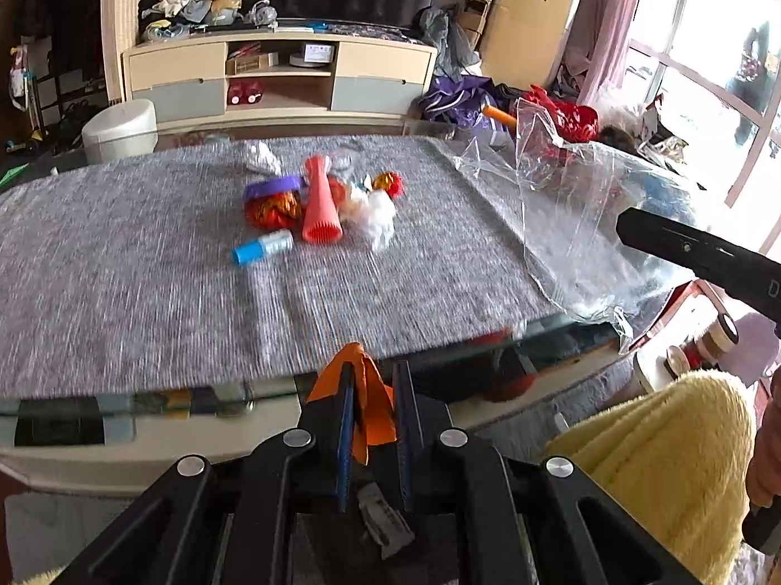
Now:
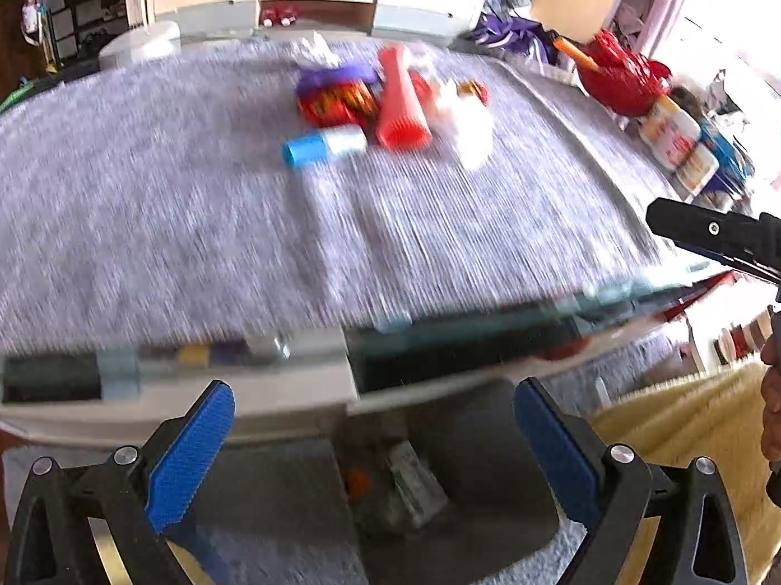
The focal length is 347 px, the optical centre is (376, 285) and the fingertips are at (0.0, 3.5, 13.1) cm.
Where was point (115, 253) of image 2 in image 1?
[118, 328]
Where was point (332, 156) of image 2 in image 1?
[269, 255]
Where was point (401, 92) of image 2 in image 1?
[319, 199]
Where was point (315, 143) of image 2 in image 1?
[255, 247]
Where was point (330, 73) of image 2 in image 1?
[266, 184]
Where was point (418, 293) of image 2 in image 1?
[324, 354]
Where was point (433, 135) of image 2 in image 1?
[347, 229]
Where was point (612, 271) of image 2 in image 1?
[503, 320]
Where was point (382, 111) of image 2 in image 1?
[306, 215]
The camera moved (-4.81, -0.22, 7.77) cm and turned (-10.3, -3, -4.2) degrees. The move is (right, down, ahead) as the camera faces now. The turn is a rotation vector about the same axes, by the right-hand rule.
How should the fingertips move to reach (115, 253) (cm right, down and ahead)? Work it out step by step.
Same point in image 1: (118, 328)
Lens distortion: too large to triangulate
Depth by eye ≈ 15.7 cm
Right of the camera ≈ -15.1 cm
Down from the camera ≈ -1.8 cm
From the fingertips = (right, down, depth) - fingertips = (-15.1, -1.8, 15.7) - (0.0, 3.5, 13.1) = (-15.1, -5.3, 2.6) cm
Would closing now pinch that exact spot? no
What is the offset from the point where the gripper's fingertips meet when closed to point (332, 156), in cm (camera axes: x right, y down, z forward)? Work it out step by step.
Same point in image 1: (269, 255)
Lens distortion: small
Without the rotation = (269, 255) rotated by (10.3, 3, 4.2) degrees = (290, 184)
Shift in x = 290 - 332 = -42 px
Pixels from centre = 290 - 376 = -86 px
Depth = (focal length * move right - pixels from centre * move ahead) / shift = (347 * (-4.81) - (-86) * 7.77) / (-42) = (-1669.07 - (-668.22)) / (-42) = -1000.85 / (-42) = 23.8 cm
Right of the camera ≈ -3.2 cm
Down from the camera ≈ -9.4 cm
From the fingertips = (right, down, depth) - fingertips = (-3.2, -9.4, 23.8) - (0.0, 3.5, 13.1) = (-3.2, -12.9, 10.7) cm
Would closing now pinch that exact spot? no
